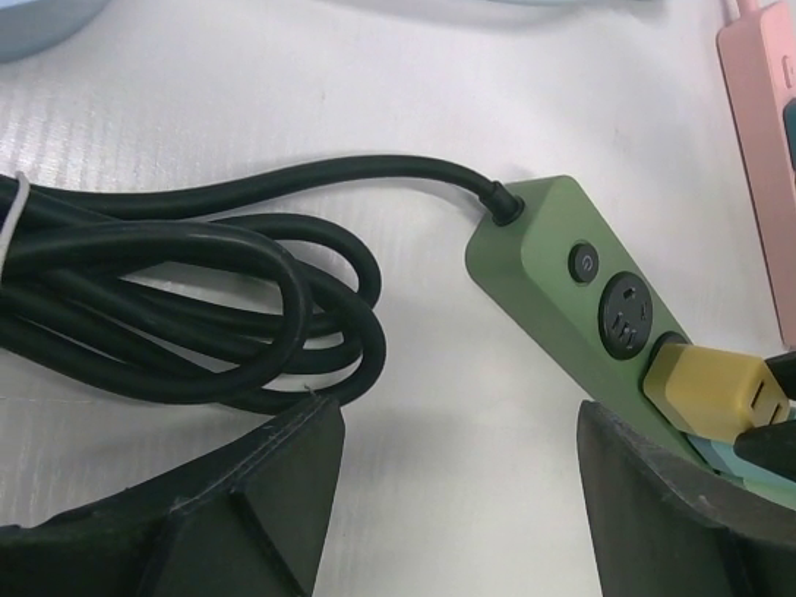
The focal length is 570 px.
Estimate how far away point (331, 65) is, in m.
0.176
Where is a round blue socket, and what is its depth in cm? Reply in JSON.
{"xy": [40, 18], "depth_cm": 11.6}
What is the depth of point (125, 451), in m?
0.145
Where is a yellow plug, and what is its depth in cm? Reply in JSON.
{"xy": [717, 394], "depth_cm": 22.1}
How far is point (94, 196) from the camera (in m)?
0.125
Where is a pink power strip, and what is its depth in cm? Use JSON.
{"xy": [758, 53], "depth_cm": 32.3}
